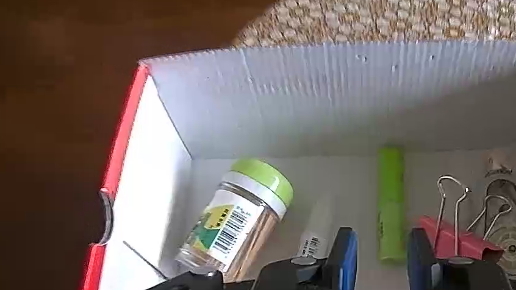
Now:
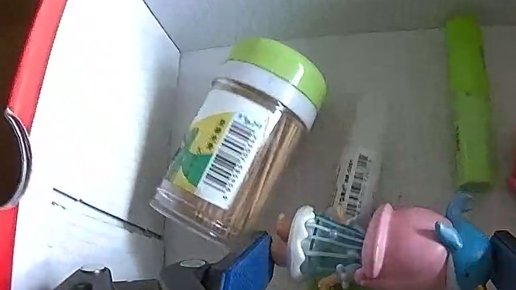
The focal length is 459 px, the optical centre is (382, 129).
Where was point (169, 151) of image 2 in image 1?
[186, 225]
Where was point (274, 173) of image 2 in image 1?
[257, 245]
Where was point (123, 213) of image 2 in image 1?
[156, 263]
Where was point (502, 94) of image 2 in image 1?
[413, 201]
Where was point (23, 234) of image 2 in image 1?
[107, 262]
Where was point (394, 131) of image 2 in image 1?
[337, 224]
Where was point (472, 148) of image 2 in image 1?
[387, 236]
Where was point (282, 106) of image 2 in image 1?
[264, 204]
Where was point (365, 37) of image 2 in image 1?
[321, 159]
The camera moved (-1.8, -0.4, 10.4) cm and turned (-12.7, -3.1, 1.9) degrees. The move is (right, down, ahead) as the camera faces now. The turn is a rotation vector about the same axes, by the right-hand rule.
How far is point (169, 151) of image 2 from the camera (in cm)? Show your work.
Match in image 1: (186, 225)
Lens distortion: too large to triangulate
Depth by eye ≈ 20.8 cm
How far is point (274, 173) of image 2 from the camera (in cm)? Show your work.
Match in image 1: (257, 245)
Lens distortion: too large to triangulate
Depth by eye ≈ 17.8 cm
